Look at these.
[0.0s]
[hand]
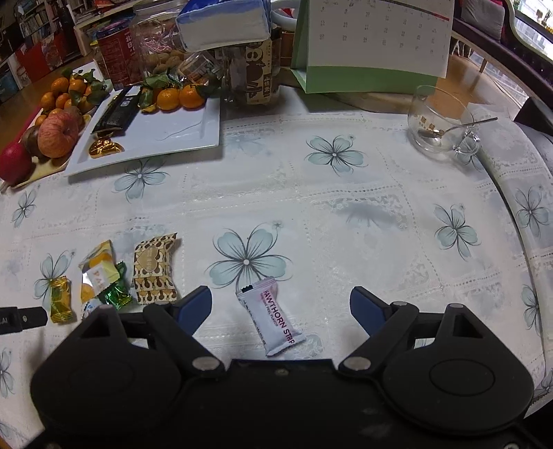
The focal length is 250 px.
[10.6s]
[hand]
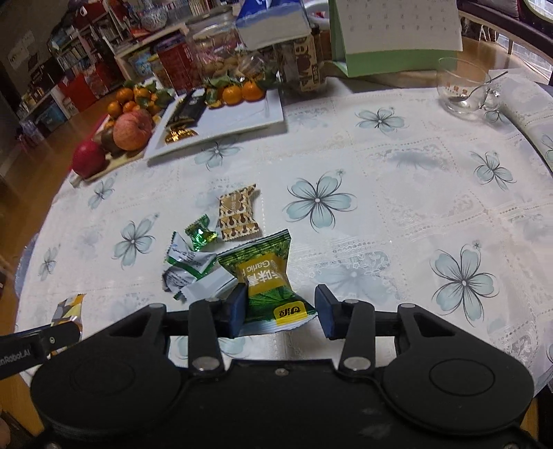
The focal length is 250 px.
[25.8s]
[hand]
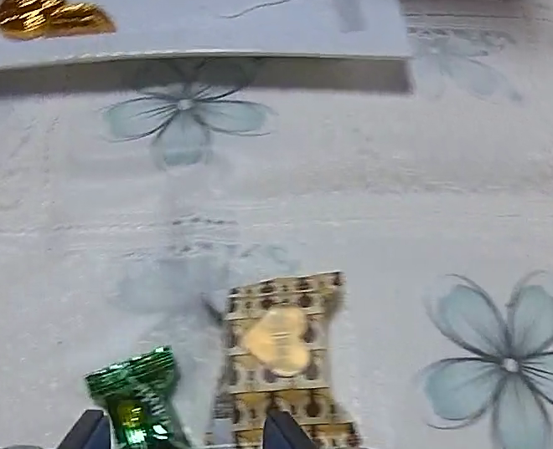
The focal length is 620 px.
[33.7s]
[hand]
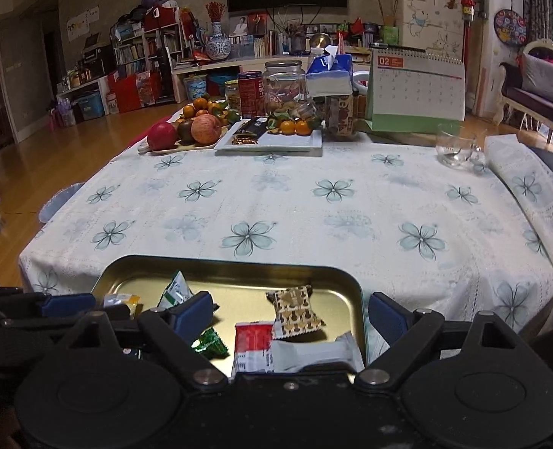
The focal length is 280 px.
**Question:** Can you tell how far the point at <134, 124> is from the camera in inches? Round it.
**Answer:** 86 inches

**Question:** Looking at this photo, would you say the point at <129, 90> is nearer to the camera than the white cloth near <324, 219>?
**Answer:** no

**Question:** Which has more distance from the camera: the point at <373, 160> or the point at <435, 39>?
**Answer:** the point at <435, 39>

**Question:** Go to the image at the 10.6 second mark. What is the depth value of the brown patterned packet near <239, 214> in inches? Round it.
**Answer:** 11 inches

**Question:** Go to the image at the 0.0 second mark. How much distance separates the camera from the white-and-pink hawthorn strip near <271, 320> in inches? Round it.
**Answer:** 8 inches

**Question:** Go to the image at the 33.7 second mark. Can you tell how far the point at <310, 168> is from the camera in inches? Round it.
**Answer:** 22 inches

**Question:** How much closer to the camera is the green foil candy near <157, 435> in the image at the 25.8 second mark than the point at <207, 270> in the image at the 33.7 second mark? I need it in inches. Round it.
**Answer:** 5 inches

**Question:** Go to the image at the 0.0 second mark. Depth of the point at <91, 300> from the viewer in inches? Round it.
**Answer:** 7 inches

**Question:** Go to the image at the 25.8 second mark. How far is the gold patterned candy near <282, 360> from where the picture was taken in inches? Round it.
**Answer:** 8 inches

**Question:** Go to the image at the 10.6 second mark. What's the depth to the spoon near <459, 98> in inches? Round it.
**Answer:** 12 inches

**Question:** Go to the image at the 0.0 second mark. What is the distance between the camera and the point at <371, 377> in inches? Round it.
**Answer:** 2 inches

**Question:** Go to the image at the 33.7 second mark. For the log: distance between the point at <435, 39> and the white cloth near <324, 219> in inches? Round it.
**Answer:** 107 inches

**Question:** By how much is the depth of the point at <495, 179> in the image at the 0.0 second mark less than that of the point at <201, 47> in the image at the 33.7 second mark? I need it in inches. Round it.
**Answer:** 85 inches

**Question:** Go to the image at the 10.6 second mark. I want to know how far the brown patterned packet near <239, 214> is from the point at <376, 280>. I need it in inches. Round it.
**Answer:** 6 inches

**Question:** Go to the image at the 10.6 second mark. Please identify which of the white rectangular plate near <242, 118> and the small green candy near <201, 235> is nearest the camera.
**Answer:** the small green candy

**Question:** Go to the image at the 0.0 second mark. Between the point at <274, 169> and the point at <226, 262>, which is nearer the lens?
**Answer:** the point at <226, 262>

